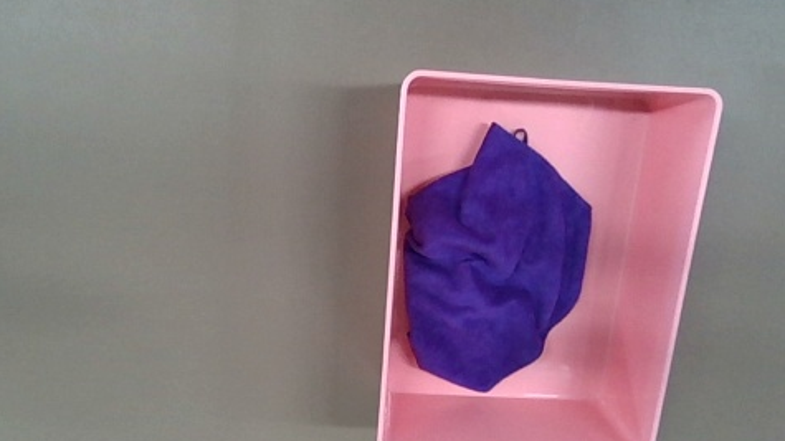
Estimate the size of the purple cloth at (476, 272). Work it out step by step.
True span ≈ 20.3 cm
Edges: (409, 337), (569, 186)
Span in pixels = sqrt((569 - 409)^2 + (337 - 186)^2) = 220 px
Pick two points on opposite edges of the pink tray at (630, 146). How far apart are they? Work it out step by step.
True span ≈ 25.4 cm
Edges: (390, 262), (684, 281)
Span in pixels = sqrt((684 - 390)^2 + (281 - 262)^2) = 295 px
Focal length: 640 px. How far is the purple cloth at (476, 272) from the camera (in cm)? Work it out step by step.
Depth = focal length * true span / span in pixels = 640 * 20.3 / 220 = 59.1 cm
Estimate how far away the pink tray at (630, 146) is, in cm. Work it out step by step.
Depth = focal length * true span / span in pixels = 640 * 25.4 / 295 = 55.1 cm
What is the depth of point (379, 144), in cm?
57.8
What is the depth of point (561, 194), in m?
0.580
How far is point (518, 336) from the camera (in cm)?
60.8
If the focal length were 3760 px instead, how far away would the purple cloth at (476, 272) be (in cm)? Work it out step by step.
Depth = focal length * true span / span in pixels = 3760 * 20.3 / 220 = 346.9 cm
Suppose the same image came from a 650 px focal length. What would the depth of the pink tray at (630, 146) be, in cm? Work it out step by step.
Depth = focal length * true span / span in pixels = 650 * 25.4 / 295 = 56.0 cm
